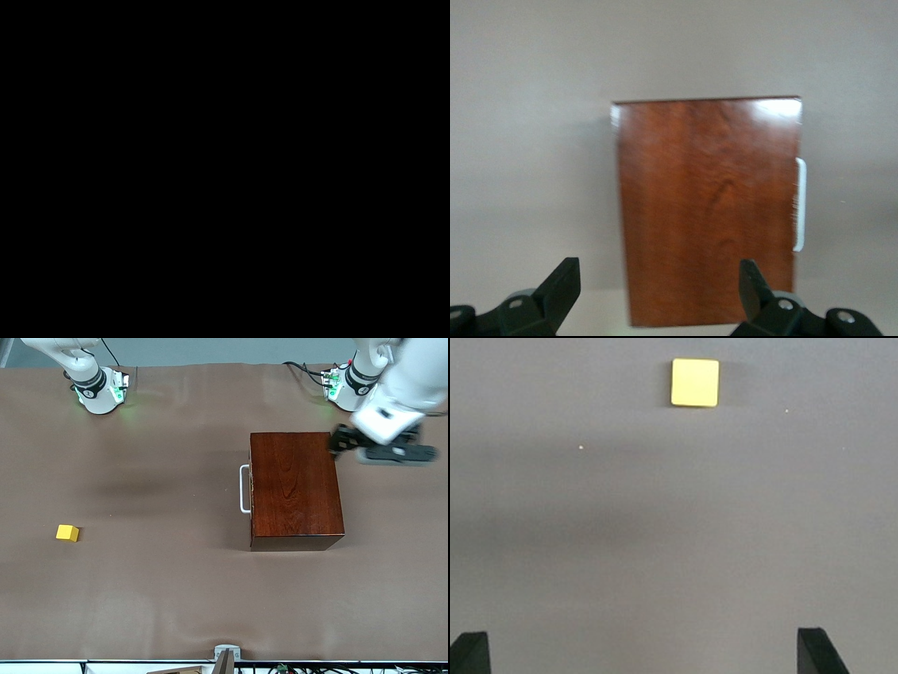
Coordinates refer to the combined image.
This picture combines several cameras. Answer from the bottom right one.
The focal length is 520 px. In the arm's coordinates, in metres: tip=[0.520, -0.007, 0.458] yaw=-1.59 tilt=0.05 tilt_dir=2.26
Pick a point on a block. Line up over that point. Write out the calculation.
Block: at (695, 381)
Spot straight below the gripper: (679, 442)
Error right in the image ≈ 0.019 m
Error up in the image ≈ 0.071 m
Image right, in the arm's axes = (cos(yaw), sin(yaw)) = (cos(-1.59), sin(-1.59)) = (-0.019, -1.000)
Image up, in the arm's axes = (-sin(yaw), cos(yaw)) = (1.000, -0.019)
Move = error right · image right + error up · image up = 0.019 · (-0.019, -1.000) + 0.071 · (1.000, -0.019) = (0.071, -0.020) m
New position = tip + move = (0.520, -0.007) + (0.071, -0.020) = (0.591, -0.027) m
Length of the move = √(0.071² + (-0.020)²) = 0.074 m
Lined up before moving (within 0.02 m)? 0.074 ≥ 0.02, so no
